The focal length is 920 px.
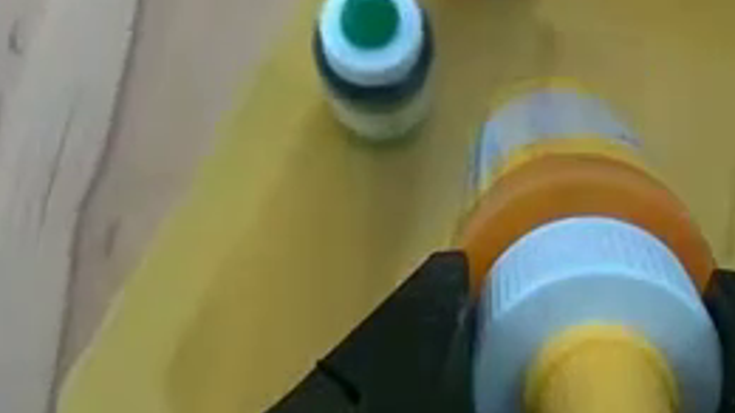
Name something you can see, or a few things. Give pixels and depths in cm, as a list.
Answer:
- yellow bottle (583, 326): 8.9 cm

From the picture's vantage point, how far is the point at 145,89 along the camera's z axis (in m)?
0.342

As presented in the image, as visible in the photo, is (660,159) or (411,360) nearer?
(411,360)

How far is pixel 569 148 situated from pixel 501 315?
0.034 meters

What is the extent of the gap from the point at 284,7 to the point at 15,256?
0.126 meters

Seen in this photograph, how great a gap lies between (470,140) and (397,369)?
265mm

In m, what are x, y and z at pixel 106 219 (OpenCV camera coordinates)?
(-0.089, 0.004, 0.338)

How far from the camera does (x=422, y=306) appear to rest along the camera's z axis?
0.293 ft

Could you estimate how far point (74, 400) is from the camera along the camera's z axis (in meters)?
0.331

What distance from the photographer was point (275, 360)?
0.330 metres

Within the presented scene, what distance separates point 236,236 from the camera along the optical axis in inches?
13.21

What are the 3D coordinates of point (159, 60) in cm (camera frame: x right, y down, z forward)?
(-7.3, -5.3, 34.3)

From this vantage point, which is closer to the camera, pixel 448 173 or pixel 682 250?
pixel 682 250

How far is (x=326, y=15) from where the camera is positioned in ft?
0.788

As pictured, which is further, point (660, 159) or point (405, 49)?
point (660, 159)

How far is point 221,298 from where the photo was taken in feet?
1.094

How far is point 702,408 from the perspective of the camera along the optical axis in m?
0.091

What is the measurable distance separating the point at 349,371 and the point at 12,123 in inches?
11.60
